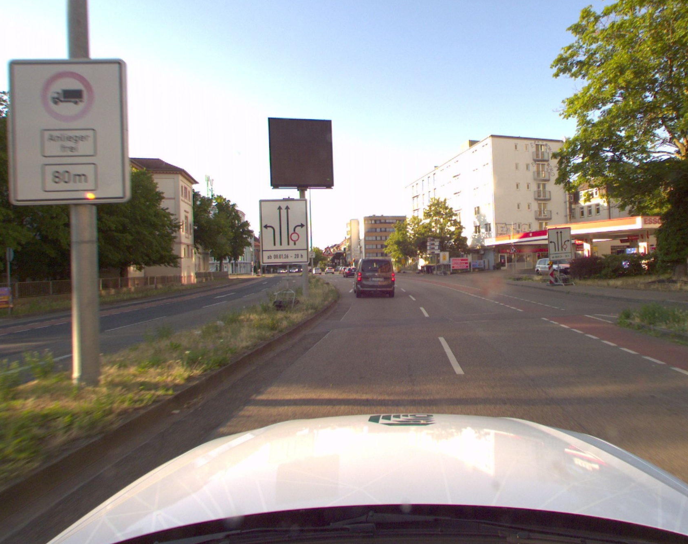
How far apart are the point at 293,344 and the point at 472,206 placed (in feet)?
180

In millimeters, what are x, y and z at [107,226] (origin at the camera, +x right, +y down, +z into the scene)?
(-14211, -2753, 26300)

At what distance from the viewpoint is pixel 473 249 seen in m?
53.5

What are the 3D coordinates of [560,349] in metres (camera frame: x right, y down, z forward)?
(3.86, 1.35, 6.59)

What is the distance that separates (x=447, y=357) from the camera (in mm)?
6320

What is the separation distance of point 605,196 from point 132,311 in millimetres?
23882

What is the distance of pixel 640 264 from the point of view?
2274 cm

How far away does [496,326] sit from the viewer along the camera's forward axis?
9.22m

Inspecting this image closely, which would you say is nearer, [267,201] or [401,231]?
[267,201]

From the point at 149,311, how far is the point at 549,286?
790 inches

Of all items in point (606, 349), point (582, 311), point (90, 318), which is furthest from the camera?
point (90, 318)

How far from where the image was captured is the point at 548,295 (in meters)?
17.3

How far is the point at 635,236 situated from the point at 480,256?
2513 centimetres

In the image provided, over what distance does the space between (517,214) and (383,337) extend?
166 feet

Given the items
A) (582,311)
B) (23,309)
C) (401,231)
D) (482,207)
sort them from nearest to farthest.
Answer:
(582,311) → (23,309) → (482,207) → (401,231)

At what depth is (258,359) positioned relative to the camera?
6.78 meters

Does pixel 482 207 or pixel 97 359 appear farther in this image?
pixel 482 207

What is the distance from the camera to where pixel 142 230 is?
28926 millimetres

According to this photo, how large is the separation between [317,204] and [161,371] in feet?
26.7

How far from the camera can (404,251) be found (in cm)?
6858

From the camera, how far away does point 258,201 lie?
1260 centimetres

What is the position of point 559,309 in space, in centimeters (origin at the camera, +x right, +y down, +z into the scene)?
(703, 119, 1206)

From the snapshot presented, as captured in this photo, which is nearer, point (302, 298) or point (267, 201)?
point (267, 201)
